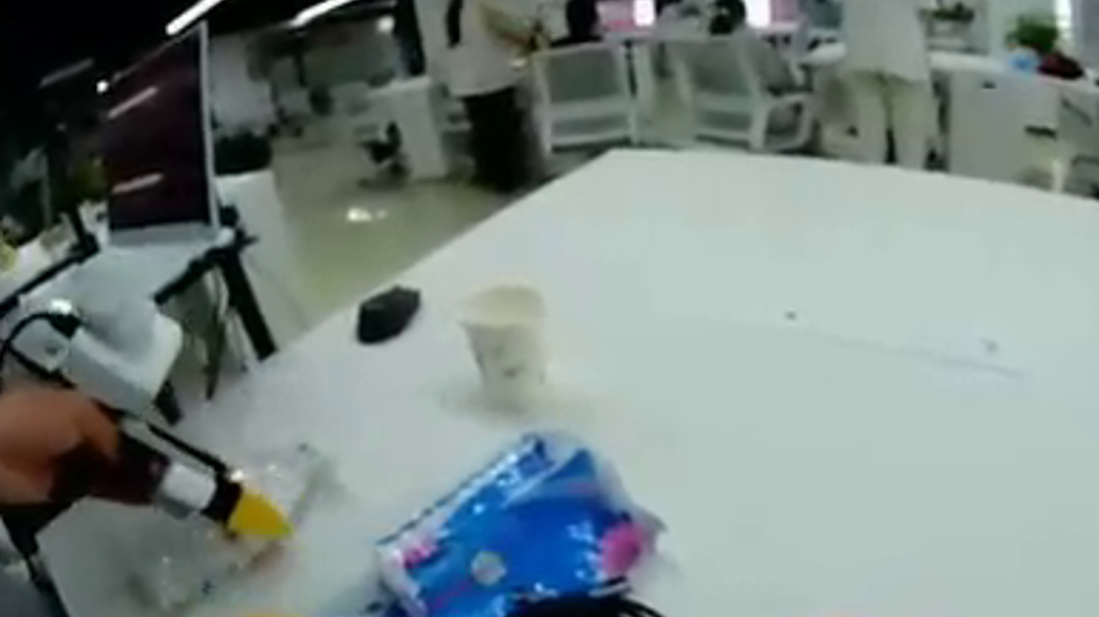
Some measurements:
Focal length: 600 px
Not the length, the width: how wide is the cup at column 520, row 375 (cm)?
~5.6 cm
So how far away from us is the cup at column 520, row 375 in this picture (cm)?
~47.6 cm
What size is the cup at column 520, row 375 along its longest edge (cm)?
~10.2 cm
